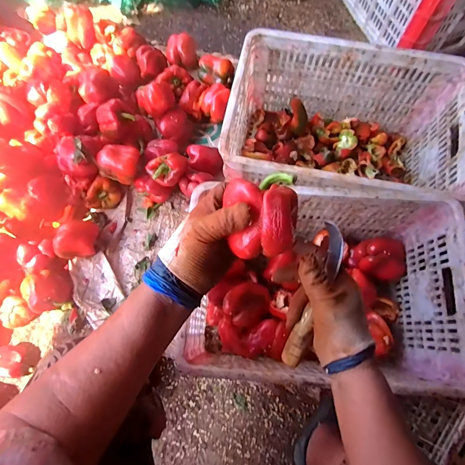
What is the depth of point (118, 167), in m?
0.811
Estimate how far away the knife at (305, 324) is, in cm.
37.5
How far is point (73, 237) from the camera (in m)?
0.792
